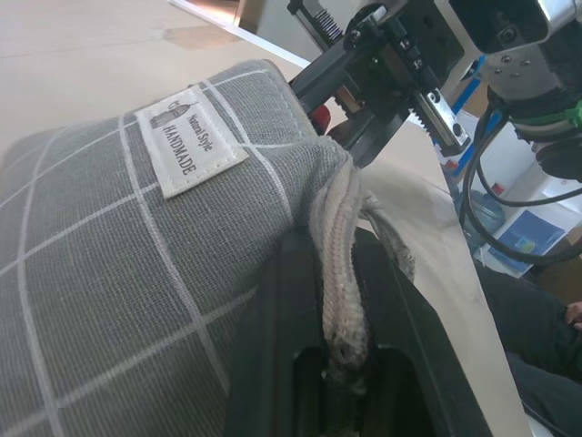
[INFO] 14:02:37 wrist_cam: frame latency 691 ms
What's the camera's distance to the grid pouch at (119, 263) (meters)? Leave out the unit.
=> 0.09
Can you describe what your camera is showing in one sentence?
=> A gray checked fabric item with a drawstring cord lies on a pale table, with my gripper at its cord, another robotic gripper behind it, and a seated person partly visible at the right.
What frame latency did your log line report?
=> 691 ms
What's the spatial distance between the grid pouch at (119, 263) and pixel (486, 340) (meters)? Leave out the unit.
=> 0.21
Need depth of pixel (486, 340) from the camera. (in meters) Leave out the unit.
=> 0.21
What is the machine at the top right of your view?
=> It is another robot arm with a black gripper.
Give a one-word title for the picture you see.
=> Robotics
